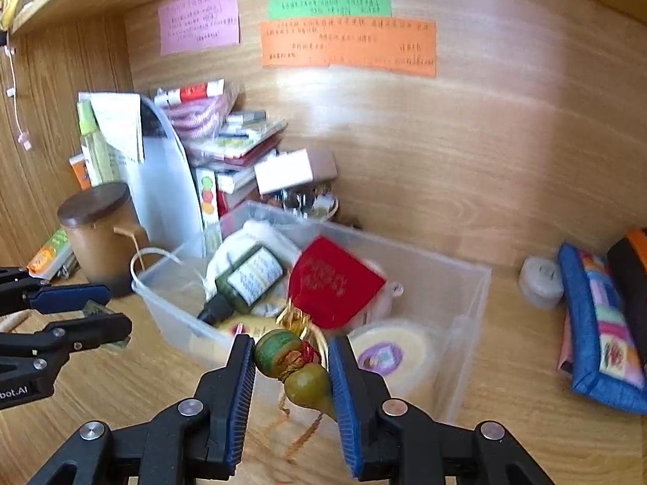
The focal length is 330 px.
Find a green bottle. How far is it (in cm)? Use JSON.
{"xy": [245, 283], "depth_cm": 26.3}
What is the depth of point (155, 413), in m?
0.235
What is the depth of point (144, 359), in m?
0.280
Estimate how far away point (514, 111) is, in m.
0.251
